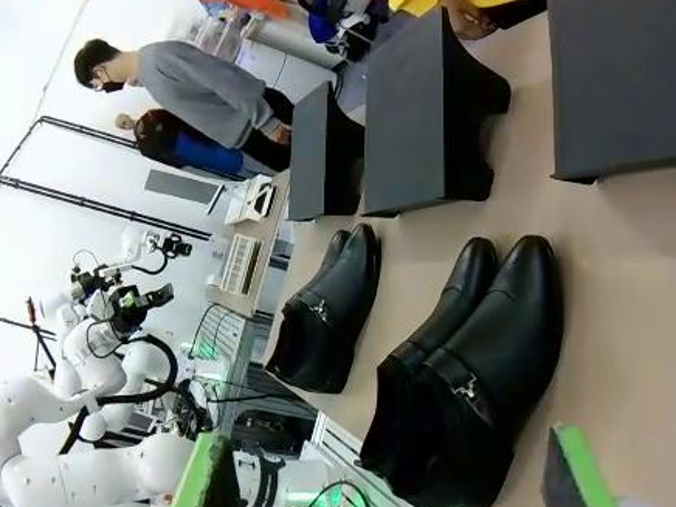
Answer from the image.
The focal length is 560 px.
* **point column 65, row 152 z-depth:** 4326 millimetres
* **real distance point column 70, row 406 to point column 366, row 374:** 765 millimetres
* **nearest to cam (point column 326, row 90|point column 642, row 300):** Point column 642, row 300
* **point column 366, row 374 distance to camera:** 792 millimetres
* **point column 59, row 171 depth value:** 4260 millimetres
* **camera-to-point column 70, row 406 distance:** 1149 millimetres
* **point column 132, row 484 depth:** 932 millimetres
